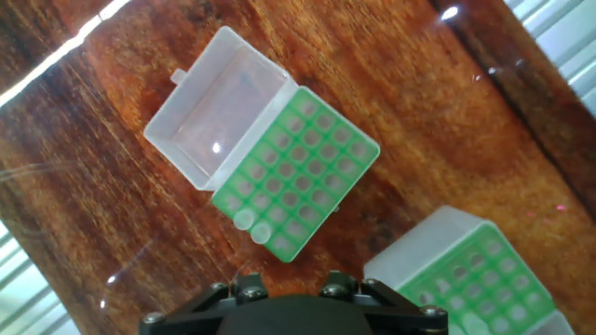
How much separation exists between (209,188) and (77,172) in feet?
0.739

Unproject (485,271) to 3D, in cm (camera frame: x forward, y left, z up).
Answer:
(33.6, -14.7, -8.5)

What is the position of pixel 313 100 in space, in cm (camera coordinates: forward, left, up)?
(33.7, -1.0, 5.0)

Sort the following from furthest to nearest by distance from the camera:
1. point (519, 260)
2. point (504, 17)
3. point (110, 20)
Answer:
point (110, 20) > point (504, 17) > point (519, 260)

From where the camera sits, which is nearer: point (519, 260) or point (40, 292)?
point (519, 260)

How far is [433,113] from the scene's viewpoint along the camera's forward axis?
1.518 feet

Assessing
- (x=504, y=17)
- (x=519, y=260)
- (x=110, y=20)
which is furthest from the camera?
(x=110, y=20)

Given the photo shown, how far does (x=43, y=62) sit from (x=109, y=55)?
8.0 cm

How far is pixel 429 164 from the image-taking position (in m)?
0.466

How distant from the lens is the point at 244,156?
34.3 centimetres

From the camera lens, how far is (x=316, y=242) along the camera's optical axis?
0.479 metres

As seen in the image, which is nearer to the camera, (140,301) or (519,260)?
(519,260)

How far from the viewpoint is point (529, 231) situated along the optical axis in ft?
1.517

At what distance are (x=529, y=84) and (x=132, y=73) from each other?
1.440ft

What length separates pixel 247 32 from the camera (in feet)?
1.545

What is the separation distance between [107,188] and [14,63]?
0.182m

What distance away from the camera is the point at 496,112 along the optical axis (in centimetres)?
45.8

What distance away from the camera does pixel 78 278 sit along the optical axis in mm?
498

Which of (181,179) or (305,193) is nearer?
(305,193)

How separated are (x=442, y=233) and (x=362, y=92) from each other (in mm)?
175

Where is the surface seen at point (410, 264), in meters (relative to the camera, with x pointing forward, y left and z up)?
(0.370, -0.096, -0.089)

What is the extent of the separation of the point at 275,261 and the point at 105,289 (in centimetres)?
20.3

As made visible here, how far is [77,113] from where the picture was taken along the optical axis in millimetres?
490
